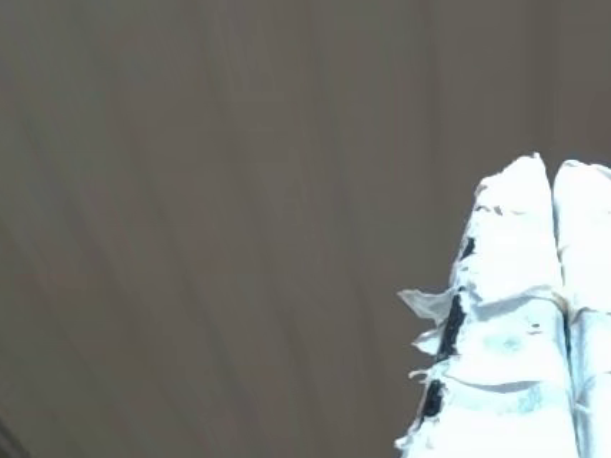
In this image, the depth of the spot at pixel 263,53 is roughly 15.4 inches.
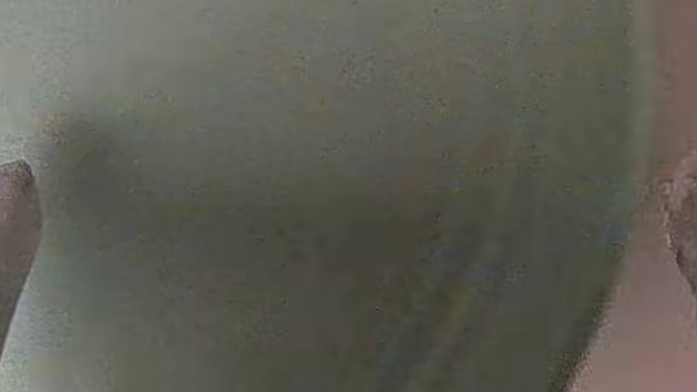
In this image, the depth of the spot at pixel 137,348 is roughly 5.4 inches.
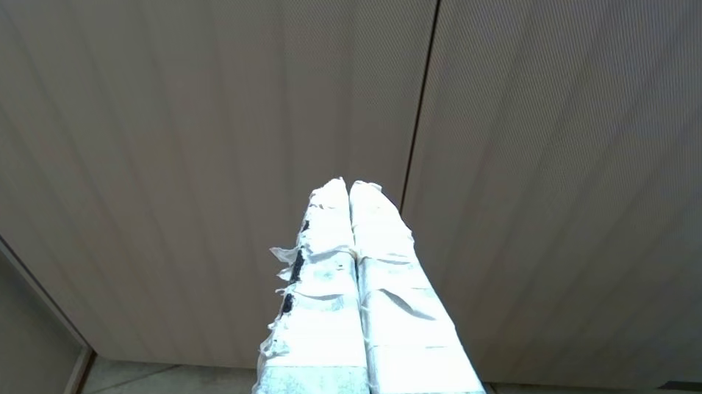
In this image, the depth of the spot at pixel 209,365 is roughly 28.2 inches.
